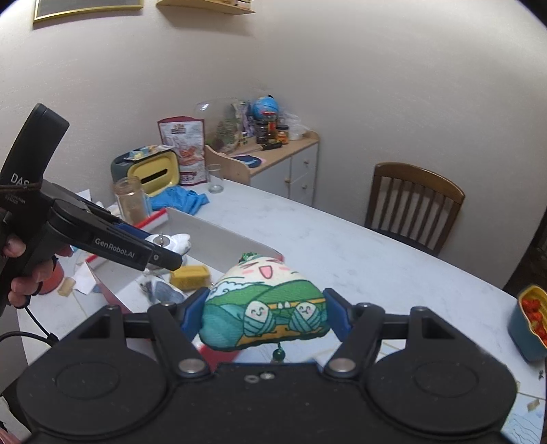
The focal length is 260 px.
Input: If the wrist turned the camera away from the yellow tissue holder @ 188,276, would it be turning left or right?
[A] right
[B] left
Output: [A]
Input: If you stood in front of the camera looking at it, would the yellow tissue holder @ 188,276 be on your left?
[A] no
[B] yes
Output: [A]
